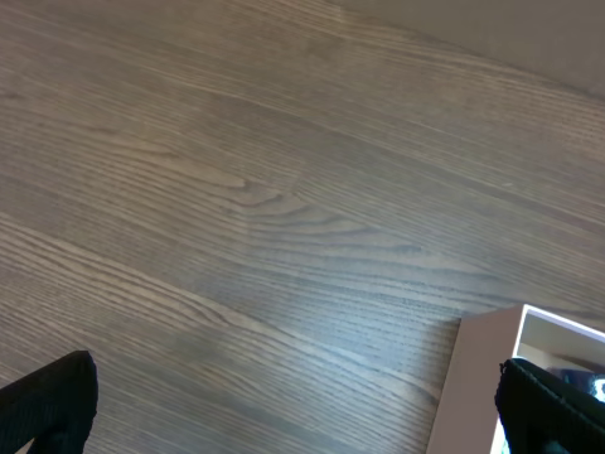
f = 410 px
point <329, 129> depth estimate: 439 mm
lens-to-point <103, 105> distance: 431 mm
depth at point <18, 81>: 433 mm
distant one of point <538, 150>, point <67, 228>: Point <538, 150>
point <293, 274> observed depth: 388 mm
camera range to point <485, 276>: 399 mm
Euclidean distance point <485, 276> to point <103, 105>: 429 mm
